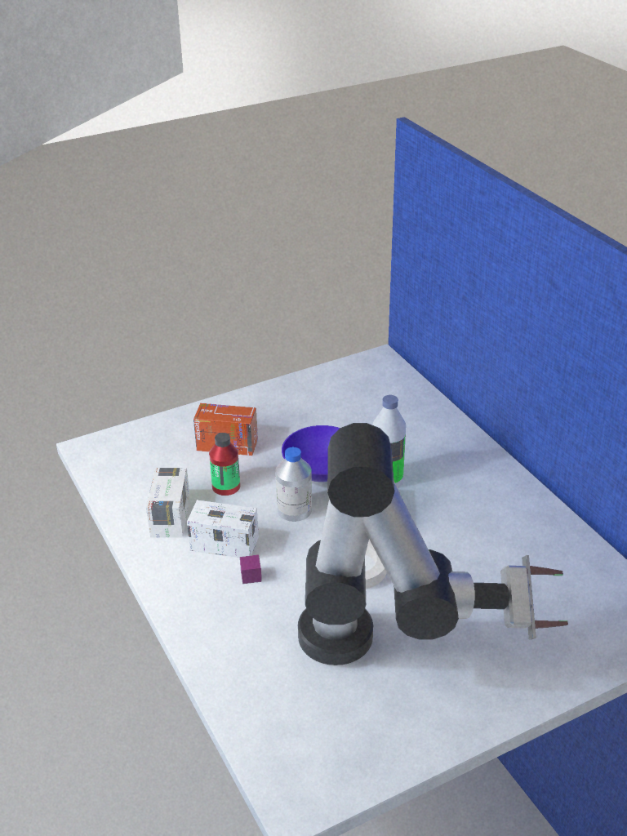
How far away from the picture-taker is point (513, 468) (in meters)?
2.133

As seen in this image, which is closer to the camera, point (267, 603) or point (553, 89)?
point (267, 603)

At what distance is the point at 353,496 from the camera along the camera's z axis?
151.4 cm

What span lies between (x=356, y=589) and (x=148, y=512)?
49.5cm

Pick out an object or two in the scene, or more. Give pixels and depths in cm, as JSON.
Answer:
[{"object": "cube", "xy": [251, 569], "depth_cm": 185.6}]

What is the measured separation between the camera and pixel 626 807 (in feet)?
7.149

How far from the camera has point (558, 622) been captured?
168.2 cm

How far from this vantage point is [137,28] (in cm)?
654.1

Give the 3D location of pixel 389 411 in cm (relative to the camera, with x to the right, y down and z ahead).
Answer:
(14.6, -1.2, 199.2)

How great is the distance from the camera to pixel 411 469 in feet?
7.003

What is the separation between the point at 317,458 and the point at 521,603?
62.7 cm

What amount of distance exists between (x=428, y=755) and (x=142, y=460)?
89.9 centimetres

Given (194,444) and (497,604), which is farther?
(194,444)

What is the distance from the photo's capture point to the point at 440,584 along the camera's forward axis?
1613mm

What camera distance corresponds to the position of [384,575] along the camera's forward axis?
74.11 inches

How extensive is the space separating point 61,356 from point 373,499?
294.6 centimetres

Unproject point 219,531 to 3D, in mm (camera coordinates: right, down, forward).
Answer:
(-173, 208, 1900)

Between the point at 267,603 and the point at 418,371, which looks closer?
the point at 267,603
